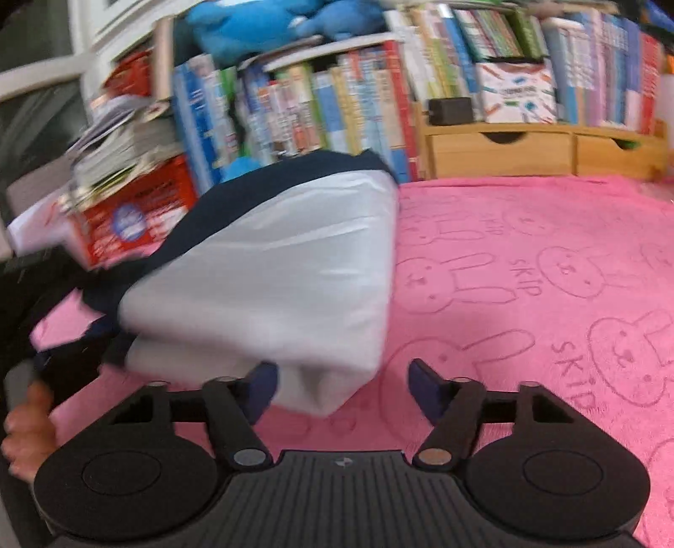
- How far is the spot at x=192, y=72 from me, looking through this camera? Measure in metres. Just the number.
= 0.359
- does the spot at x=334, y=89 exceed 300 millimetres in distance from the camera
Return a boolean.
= True
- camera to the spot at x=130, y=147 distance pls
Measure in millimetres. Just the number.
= 365
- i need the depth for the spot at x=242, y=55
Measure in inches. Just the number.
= 14.6
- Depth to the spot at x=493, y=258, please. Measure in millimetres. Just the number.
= 260
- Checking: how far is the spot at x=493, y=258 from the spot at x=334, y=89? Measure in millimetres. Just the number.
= 354
